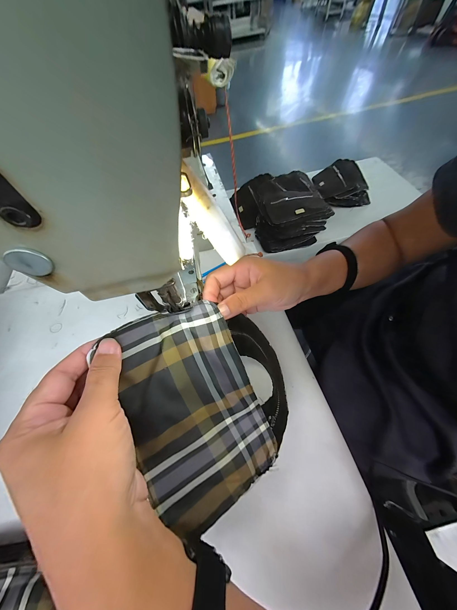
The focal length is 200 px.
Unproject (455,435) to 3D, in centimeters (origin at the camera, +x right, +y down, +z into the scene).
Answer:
(37.2, 21.3, 32.9)

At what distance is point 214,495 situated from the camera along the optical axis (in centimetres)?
18.6

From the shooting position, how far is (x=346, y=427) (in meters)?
0.36

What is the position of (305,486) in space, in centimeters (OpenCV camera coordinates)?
(9.2, 21.6, 23.8)

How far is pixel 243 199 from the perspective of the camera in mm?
835

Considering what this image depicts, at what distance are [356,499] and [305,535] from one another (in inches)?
2.71

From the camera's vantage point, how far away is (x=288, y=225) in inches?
26.51

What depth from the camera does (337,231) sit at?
0.82m

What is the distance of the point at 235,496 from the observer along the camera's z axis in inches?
7.53

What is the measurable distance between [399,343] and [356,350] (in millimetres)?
74

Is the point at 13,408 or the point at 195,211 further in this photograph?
the point at 13,408

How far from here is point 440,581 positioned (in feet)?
1.23

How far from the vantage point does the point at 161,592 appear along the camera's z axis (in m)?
0.10

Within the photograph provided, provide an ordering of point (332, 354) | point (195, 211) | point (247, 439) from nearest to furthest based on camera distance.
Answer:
point (195, 211) < point (247, 439) < point (332, 354)

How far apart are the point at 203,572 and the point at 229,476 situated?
0.06 m

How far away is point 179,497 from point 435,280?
1.664ft

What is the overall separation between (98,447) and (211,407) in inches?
4.12

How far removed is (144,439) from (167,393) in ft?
0.15

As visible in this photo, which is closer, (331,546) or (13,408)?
(331,546)

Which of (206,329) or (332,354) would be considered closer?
(206,329)

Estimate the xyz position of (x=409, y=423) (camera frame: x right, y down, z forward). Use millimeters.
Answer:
(318, 208, 353)

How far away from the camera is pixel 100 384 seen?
14.5cm

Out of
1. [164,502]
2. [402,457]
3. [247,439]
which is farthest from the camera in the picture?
[402,457]
